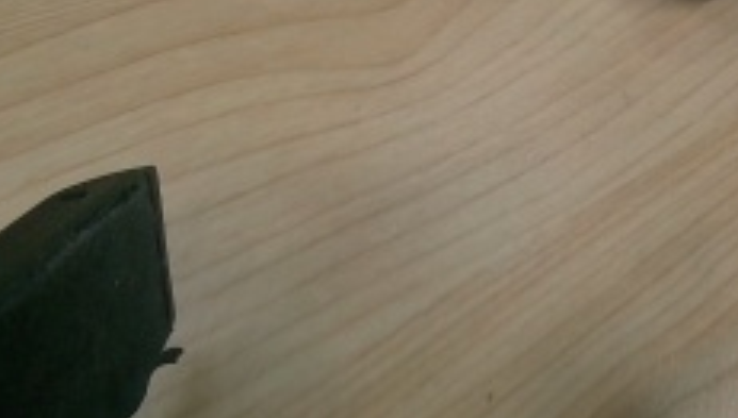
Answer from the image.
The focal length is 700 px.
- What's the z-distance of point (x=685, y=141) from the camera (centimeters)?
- 14.3 cm.
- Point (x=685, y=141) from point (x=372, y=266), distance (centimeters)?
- 7.4 cm.
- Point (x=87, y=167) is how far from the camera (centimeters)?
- 13.1 cm.
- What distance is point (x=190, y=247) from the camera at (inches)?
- 4.9 in.
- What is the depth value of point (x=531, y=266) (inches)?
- 5.0 in.
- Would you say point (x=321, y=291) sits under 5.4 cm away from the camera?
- No.
